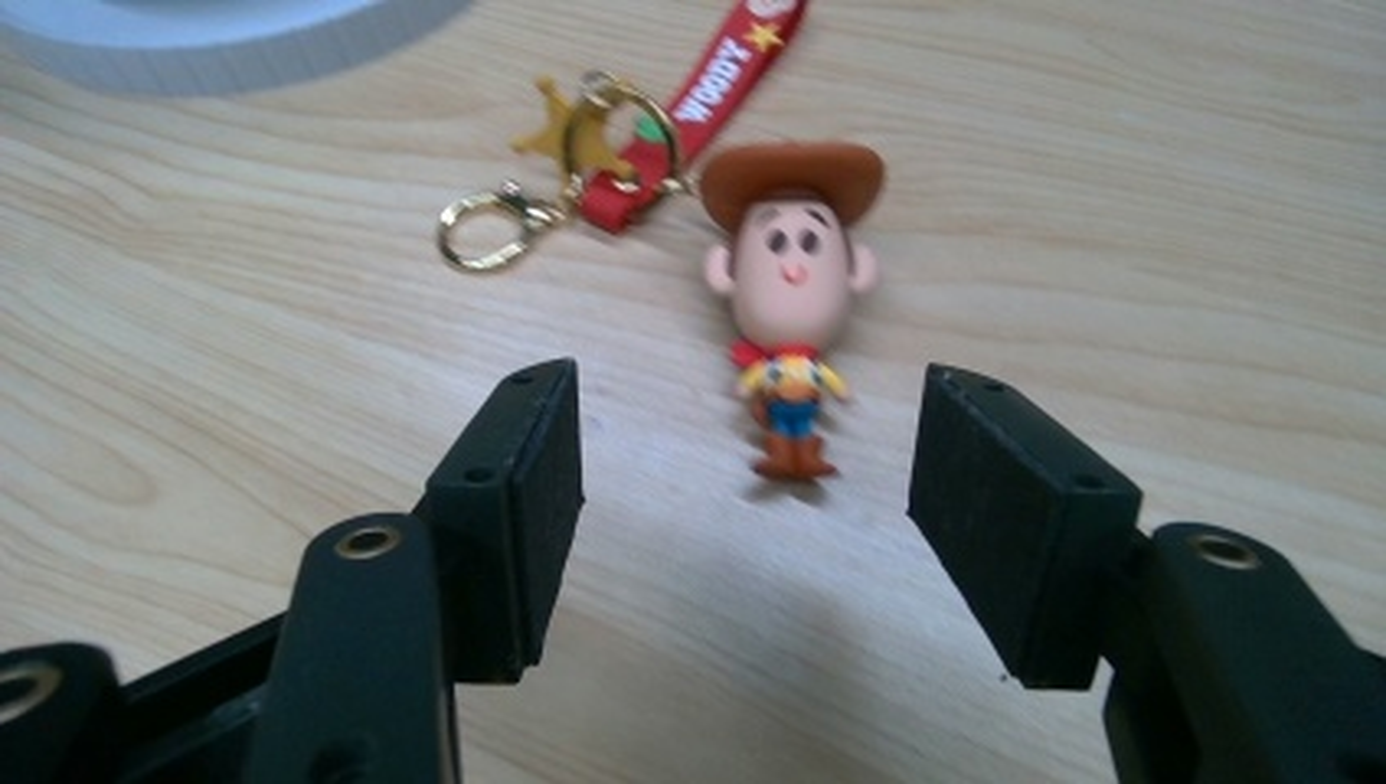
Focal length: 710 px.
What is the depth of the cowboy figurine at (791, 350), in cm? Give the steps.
Actual size ≈ 6.6 cm
Edge pixels: (791, 145), (791, 478)
Size in the image = 478 − 145 = 333 px
Distance = focal length × actual size / size in the image = 710 × 6.6 / 333 = 14.1 cm
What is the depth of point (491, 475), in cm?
7.3
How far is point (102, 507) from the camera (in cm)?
13.7
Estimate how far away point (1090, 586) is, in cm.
7.2
